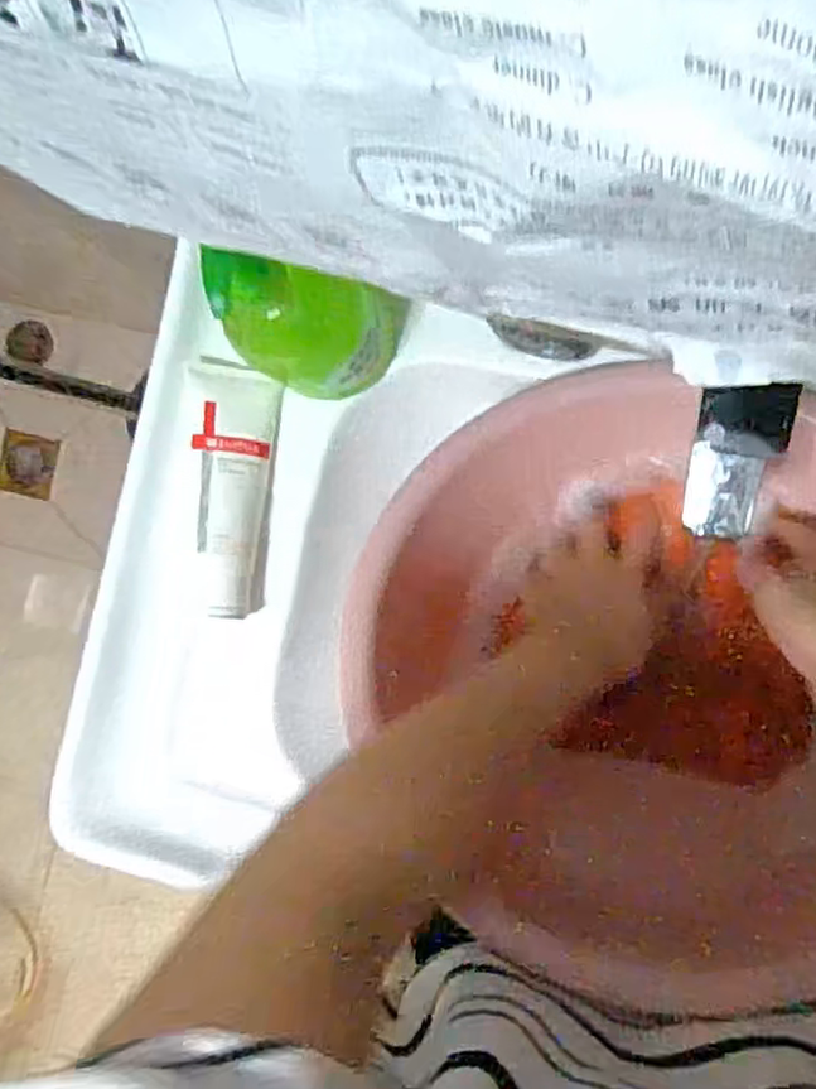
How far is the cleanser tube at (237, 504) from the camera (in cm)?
56.9
